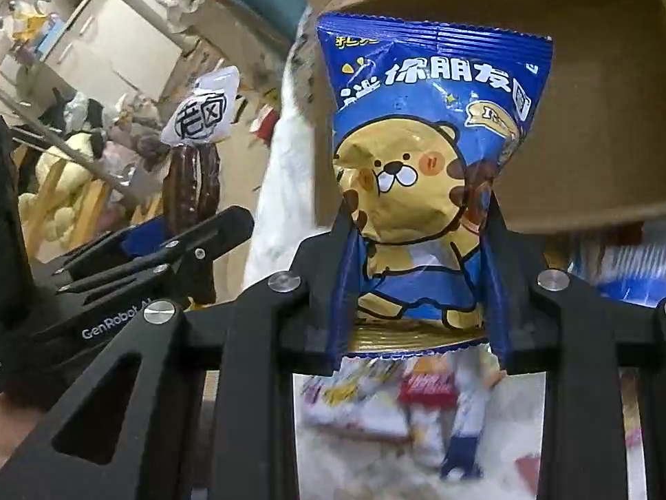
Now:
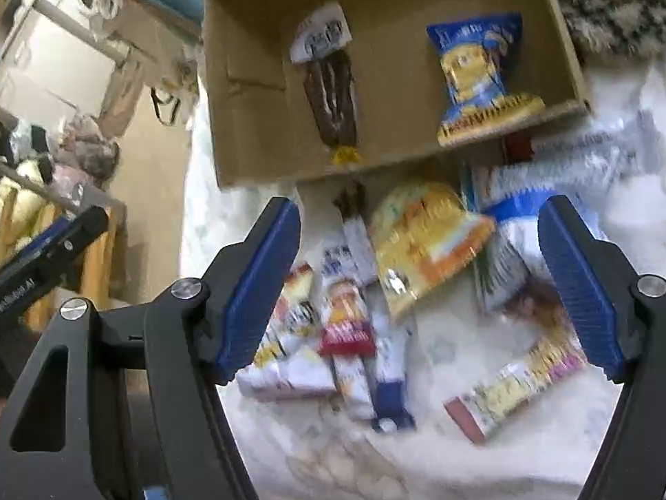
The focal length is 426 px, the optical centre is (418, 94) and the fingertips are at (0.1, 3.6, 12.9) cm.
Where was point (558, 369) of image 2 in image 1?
[631, 438]
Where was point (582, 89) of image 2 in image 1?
out of view
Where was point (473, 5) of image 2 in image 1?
[596, 76]
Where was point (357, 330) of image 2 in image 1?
[441, 383]
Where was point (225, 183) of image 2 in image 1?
[323, 216]
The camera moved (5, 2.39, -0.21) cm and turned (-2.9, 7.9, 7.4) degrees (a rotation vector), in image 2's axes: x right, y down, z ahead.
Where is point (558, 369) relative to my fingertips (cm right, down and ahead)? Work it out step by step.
In image 1: (631, 438)
Lens distortion: too large to triangulate
Depth by eye: about 20.3 cm
Right of the camera: about 8.3 cm
Down from the camera: about 16.3 cm
Offset = (right, down, depth) - fingertips = (8.3, 16.3, 20.3) - (0.1, 3.6, 12.9) = (8.2, 12.7, 7.4) cm
Between the fingers? no
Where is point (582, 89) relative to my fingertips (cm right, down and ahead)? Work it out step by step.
In image 1: out of view, so can't triangulate
Depth by eye: about 21.3 cm
Right of the camera: about 8.7 cm
Down from the camera: about -0.2 cm
Offset = (right, down, depth) - fingertips = (8.7, -0.2, 21.3) - (0.1, 3.6, 12.9) = (8.6, -3.8, 8.4) cm
Between the fingers? no
